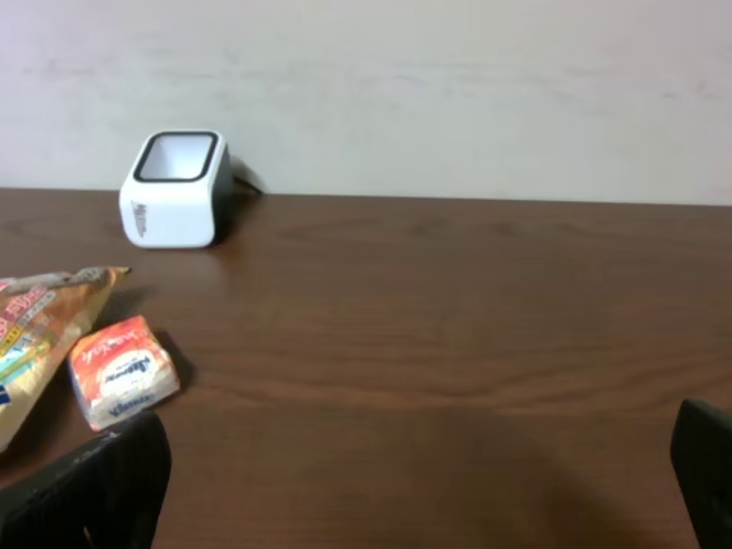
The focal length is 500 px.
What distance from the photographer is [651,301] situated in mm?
400

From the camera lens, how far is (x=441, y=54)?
518 mm

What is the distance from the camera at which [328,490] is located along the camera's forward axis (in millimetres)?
268

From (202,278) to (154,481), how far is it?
1.263ft

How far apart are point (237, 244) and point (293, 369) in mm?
205

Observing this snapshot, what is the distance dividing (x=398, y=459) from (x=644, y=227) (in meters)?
0.40

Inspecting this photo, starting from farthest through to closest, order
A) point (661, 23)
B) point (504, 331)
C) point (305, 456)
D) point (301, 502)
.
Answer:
point (661, 23)
point (504, 331)
point (305, 456)
point (301, 502)

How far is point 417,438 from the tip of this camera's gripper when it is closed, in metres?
0.21

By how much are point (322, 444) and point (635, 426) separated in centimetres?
19.1

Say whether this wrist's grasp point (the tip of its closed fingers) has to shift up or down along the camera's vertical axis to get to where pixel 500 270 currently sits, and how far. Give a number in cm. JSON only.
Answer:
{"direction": "up", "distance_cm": 3.8}

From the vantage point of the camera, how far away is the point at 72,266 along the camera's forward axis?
0.49m

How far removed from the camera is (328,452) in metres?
0.29

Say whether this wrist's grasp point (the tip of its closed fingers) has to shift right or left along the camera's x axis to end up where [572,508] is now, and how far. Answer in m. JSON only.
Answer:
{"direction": "right", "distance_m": 0.099}

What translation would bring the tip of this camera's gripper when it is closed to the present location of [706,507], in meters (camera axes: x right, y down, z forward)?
(0.051, 0.006, -0.014)

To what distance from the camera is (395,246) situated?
0.50 meters

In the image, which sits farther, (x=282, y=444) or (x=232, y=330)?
(x=232, y=330)

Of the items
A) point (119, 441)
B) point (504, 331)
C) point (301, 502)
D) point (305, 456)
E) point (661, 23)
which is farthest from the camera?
point (661, 23)

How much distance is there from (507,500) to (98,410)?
0.24 meters

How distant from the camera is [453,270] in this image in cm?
45.4

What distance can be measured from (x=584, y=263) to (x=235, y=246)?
344mm

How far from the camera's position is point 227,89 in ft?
1.85

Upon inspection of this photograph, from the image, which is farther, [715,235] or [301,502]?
[715,235]

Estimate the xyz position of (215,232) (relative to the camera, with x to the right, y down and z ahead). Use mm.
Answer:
(-146, -41, 500)

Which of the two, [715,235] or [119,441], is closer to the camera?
[119,441]

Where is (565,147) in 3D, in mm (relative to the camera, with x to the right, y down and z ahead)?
(230, -147, 552)

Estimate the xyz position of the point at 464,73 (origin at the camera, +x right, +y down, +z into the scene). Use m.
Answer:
(0.107, -0.217, 0.525)

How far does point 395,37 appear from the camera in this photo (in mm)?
516
